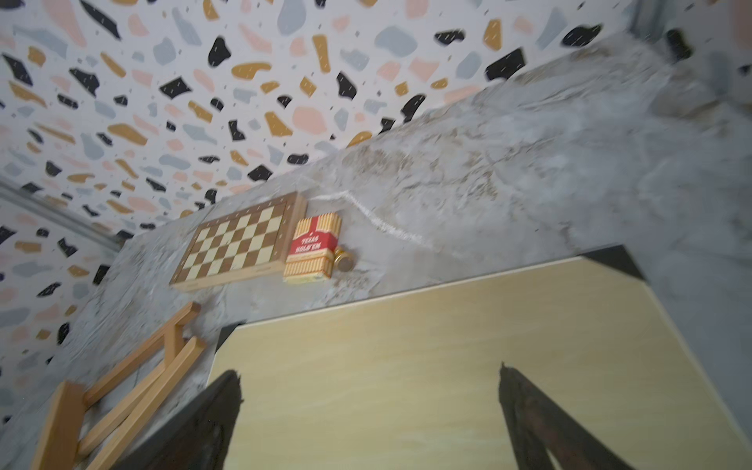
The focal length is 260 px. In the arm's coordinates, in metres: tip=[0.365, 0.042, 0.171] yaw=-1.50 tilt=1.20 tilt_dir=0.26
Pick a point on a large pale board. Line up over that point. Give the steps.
Large pale board: pixel (407, 325)
Where the gripper would land: (457, 429)
Gap right in the image: about -0.032 m
Gap up in the image: about 0.081 m
Image right, in the arm's axes = (cos(yaw), sin(yaw)) = (cos(-1.50), sin(-1.50)) = (0.071, -0.997)
Image up, in the arm's axes = (-sin(yaw), cos(yaw)) = (0.997, 0.071)
Move = gap right * image right + gap up * image up = -0.032 * (0.071, -0.997) + 0.081 * (0.997, 0.071) = (0.078, 0.038) m
Goal = tip + move = (0.365, 0.042) + (0.078, 0.038) = (0.443, 0.080) m
Distance to move = sqrt(0.078^2 + 0.038^2) = 0.087 m
Lined up to begin with (within 0.02 m)? 0.087 >= 0.02, so no
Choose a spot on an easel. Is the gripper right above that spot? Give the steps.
Easel: pixel (142, 390)
Where the gripper would land: (457, 429)
Gap right in the image: about -0.417 m
Gap up in the image: about 0.053 m
Image right, in the arm's axes = (cos(yaw), sin(yaw)) = (cos(-1.50), sin(-1.50)) = (0.071, -0.997)
Image up, in the arm's axes = (-sin(yaw), cos(yaw)) = (0.997, 0.071)
Move = gap right * image right + gap up * image up = -0.417 * (0.071, -0.997) + 0.053 * (0.997, 0.071) = (0.023, 0.420) m
Goal = tip + move = (0.365, 0.042) + (0.023, 0.420) = (0.388, 0.462) m
Distance to move = sqrt(0.023^2 + 0.420^2) = 0.421 m
Lined up (within 0.02 m)? 0.421 >= 0.02, so no
